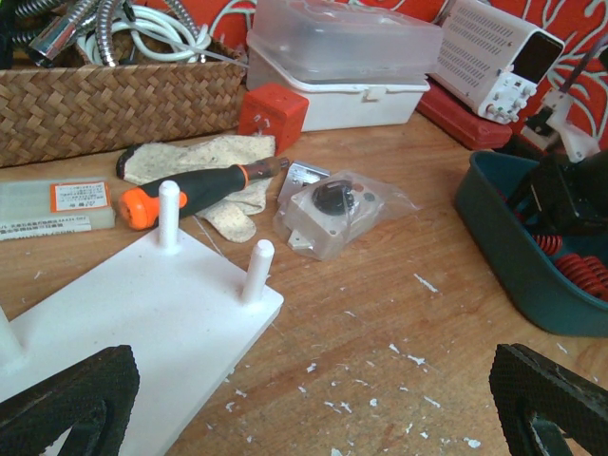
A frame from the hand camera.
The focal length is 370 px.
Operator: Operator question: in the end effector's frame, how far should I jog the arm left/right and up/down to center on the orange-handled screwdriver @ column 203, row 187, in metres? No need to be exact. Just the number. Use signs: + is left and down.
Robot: [0.10, 0.03]
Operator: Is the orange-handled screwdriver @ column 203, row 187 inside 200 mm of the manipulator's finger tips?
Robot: No
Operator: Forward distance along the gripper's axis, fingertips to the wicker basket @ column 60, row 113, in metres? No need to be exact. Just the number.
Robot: 0.25
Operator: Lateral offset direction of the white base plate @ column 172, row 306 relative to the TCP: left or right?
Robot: left
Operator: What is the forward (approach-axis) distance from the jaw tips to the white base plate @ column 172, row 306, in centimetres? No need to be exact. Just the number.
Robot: 13
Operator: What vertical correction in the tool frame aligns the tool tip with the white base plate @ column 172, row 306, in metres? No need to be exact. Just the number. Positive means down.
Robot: 0.08
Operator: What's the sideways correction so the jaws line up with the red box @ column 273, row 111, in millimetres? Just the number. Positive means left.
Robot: 47
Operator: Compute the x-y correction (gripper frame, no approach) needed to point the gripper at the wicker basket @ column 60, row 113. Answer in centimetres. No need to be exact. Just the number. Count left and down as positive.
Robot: [22, -3]
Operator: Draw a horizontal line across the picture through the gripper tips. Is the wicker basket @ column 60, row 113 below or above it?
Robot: Above
